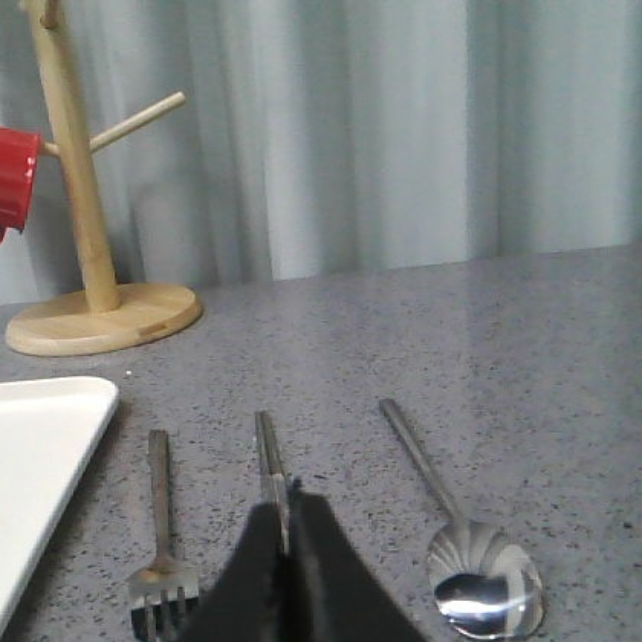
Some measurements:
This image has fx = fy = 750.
If the gripper were moved to the right, would it end up farther from the spoon handle at x=389, y=405?
A: Yes
B: No
B
Which horizontal direction in the frame leads the spoon handle at x=389, y=405 to the fork at x=164, y=589?
A: right
B: left
B
As seen in the frame, should the spoon handle at x=389, y=405 be carried up or down to reach the fork at x=164, y=589?
A: up
B: down
B
